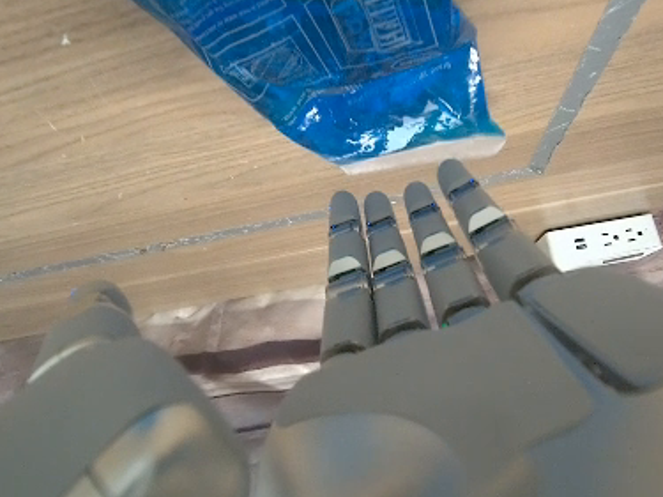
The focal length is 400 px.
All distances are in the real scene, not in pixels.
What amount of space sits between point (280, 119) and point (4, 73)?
0.12 m

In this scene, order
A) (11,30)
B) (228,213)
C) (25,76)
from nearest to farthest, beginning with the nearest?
(11,30)
(25,76)
(228,213)

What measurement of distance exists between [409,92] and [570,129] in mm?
151

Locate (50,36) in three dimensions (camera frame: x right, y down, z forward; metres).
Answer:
(-0.111, -0.078, 0.169)

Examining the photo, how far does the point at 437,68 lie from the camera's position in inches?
7.15

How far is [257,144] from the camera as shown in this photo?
252 millimetres

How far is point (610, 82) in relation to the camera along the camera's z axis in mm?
219

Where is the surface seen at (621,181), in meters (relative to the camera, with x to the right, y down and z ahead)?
(0.291, -0.062, 0.365)

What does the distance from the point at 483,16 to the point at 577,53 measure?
0.219 feet

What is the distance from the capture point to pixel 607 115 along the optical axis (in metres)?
0.25

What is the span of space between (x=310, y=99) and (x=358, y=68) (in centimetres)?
2.9

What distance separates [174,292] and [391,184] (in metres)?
0.38

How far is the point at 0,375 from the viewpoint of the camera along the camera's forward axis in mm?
735

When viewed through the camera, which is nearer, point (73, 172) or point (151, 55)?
point (151, 55)

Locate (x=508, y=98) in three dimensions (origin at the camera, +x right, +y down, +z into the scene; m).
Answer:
(0.108, -0.084, 0.227)

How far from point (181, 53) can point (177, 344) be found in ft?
1.81

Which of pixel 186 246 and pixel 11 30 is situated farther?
pixel 186 246

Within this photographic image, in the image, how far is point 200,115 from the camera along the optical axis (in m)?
0.22

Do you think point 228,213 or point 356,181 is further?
point 228,213

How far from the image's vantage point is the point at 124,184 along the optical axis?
0.28m

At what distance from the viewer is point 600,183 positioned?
0.36 metres

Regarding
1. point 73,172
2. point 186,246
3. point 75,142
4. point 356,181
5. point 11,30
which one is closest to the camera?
point 11,30

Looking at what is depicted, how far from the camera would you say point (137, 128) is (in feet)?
0.75
